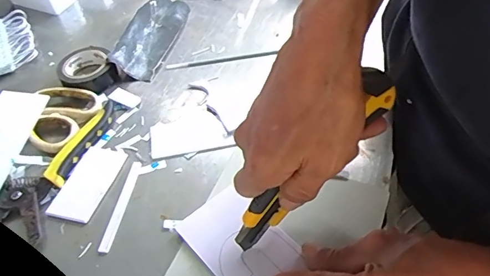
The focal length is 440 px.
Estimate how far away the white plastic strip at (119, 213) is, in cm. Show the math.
Edge pixels: (139, 161), (102, 253)
Physical span ≈ 8.4 cm
Span in the image = √((139 − 102)² + (253 − 161)²) = 99 px
Depth = focal length × physical span ÷ span in the image = 440 × 8.4 ÷ 99 = 37.3 cm
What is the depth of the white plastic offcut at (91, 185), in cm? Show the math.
Edge pixels: (111, 149), (64, 219)
Physical span ≈ 7.5 cm
Span in the image = √((111 − 64)² + (219 − 149)²) = 84 px
Depth = focal length × physical span ÷ span in the image = 440 × 7.5 ÷ 84 = 39.3 cm
